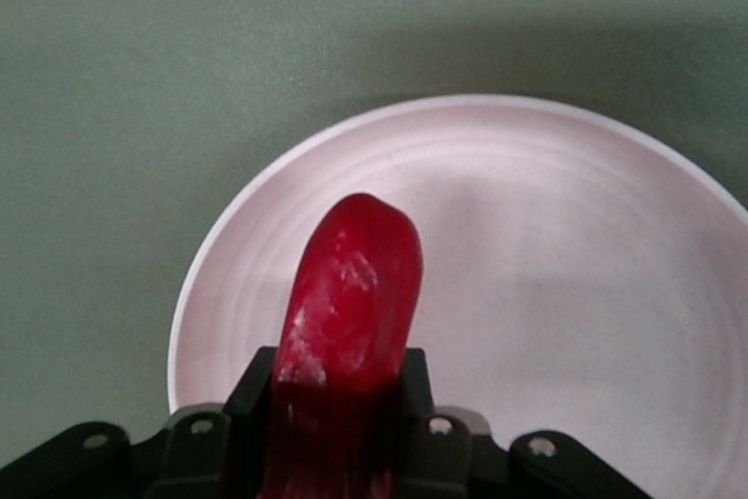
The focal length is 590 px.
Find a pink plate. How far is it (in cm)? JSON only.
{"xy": [612, 313], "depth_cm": 18.7}
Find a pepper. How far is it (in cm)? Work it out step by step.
Pixel: (343, 328)
Opposite edges: (276, 360), (399, 381)
Span in the image = sqrt((399 - 276)^2 + (381 - 360)^2) = 125 px
Real span ≈ 2.8 cm
Depth = focal length * real span / span in the image = 590 * 2.8 / 125 = 13.2 cm
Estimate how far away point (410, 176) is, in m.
0.19
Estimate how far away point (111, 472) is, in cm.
10.6
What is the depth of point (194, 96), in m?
0.20
